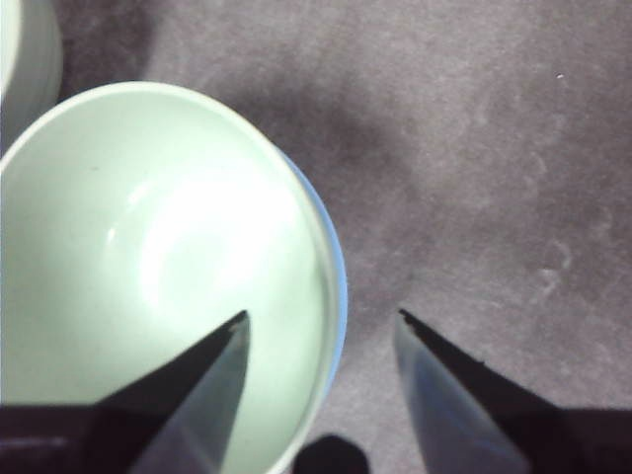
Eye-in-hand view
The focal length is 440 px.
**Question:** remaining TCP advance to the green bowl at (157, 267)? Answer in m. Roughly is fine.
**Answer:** 0.06 metres

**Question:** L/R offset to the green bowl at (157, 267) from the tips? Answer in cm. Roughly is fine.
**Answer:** left 7 centimetres

